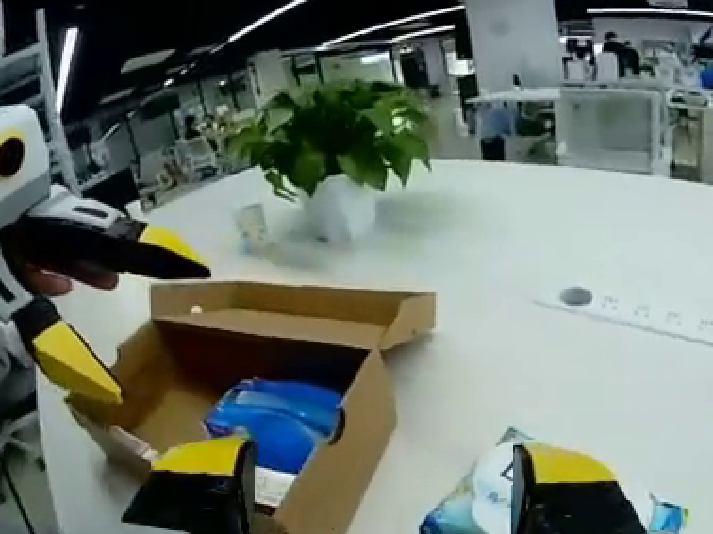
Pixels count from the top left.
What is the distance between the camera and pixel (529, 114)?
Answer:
Pixel (529, 114) lies at roughly 387.0 centimetres from the camera.
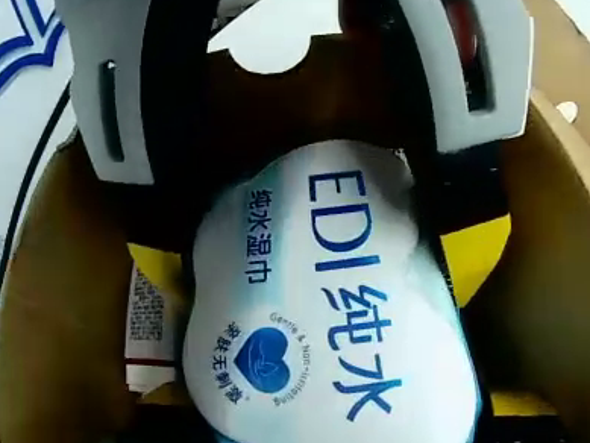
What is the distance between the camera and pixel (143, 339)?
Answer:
Pixel (143, 339) lies at roughly 10.8 centimetres from the camera.
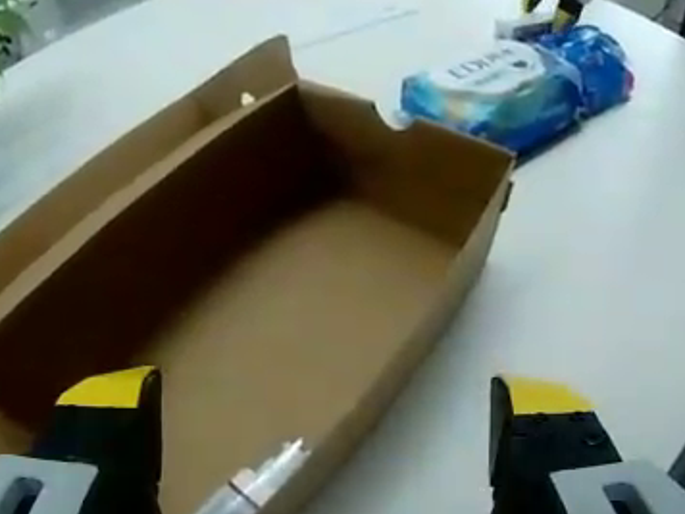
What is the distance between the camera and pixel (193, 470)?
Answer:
Pixel (193, 470) lies at roughly 18.9 centimetres from the camera.
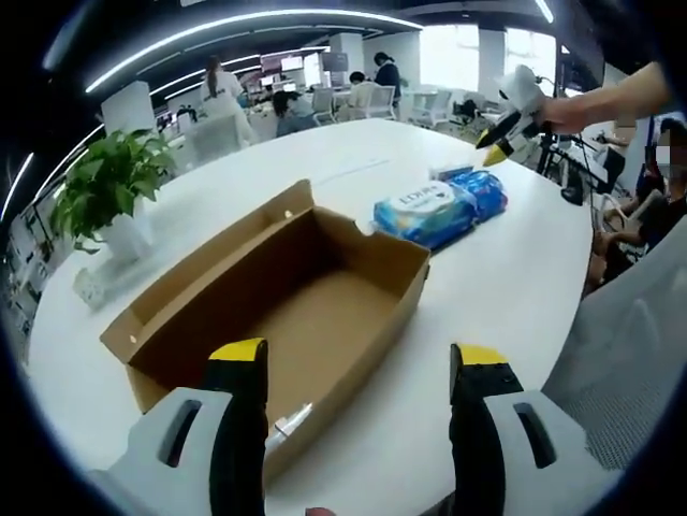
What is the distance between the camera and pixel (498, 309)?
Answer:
Pixel (498, 309) lies at roughly 24.2 centimetres from the camera.
